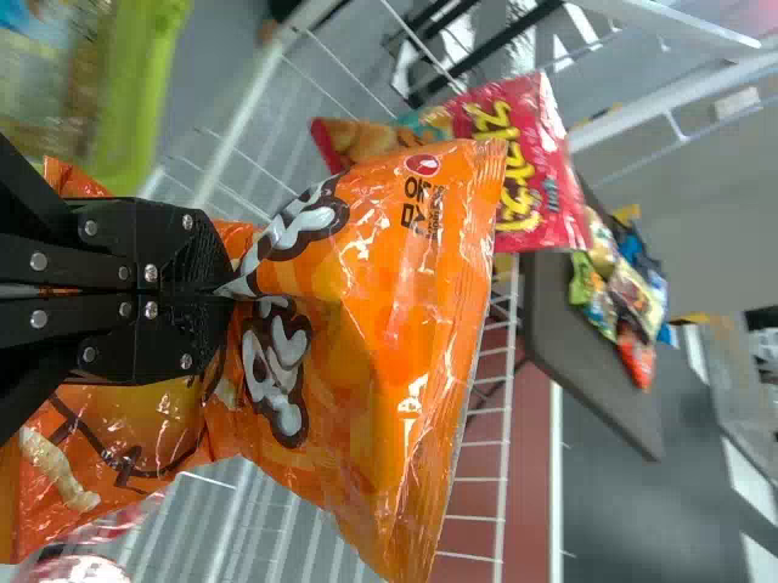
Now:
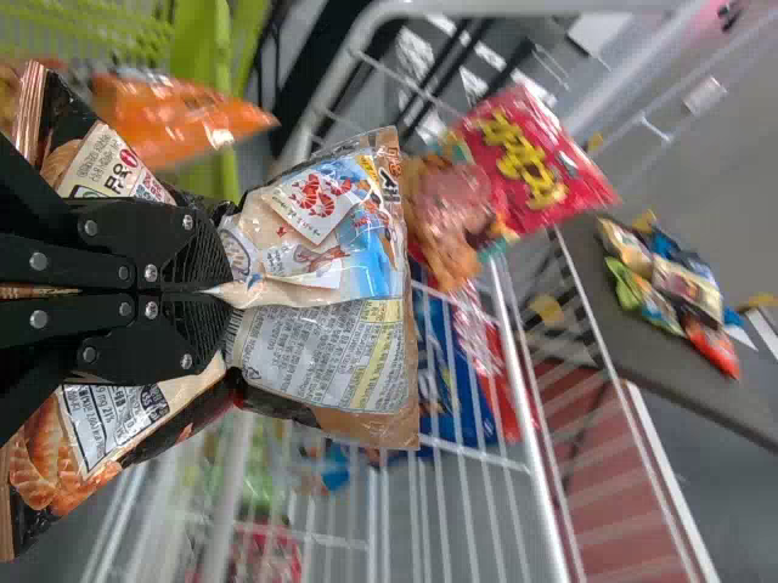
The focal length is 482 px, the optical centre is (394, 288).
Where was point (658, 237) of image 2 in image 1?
[631, 237]
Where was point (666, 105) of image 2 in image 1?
[696, 102]
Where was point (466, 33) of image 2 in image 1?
out of view
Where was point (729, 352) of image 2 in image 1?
[649, 367]
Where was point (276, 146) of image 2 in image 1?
[281, 3]
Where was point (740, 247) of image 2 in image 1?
[703, 267]
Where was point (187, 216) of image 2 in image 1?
on the gripper
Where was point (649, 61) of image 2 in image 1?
[683, 103]
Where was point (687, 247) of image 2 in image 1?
[654, 255]
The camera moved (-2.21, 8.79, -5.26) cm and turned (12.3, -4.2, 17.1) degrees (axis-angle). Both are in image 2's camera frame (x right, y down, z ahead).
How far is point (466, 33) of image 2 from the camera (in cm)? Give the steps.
In image 1: out of view, so can't triangulate
Depth by eye ~ 242.6 cm
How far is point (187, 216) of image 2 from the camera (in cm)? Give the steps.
In image 1: it moves with the camera, so can't triangulate
Depth by eye ~ 13.4 cm
